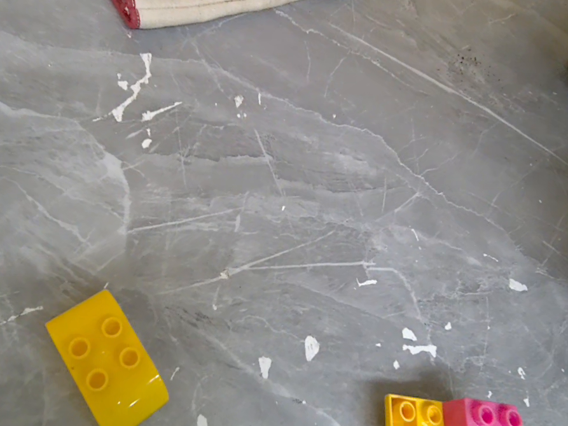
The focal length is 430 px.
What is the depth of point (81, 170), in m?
0.253
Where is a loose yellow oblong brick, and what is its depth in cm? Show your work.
Position in the image: (107, 365)
Endpoints: (75, 306), (142, 422)
Size in the image = √((142 − 75)² + (422 − 306)²) = 134 px
Physical size ≈ 6.0 cm
Depth = focal length × physical size / size in the image = 430 × 6.0 / 134 = 19.3 cm
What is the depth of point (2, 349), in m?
0.205
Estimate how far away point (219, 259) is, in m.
0.254
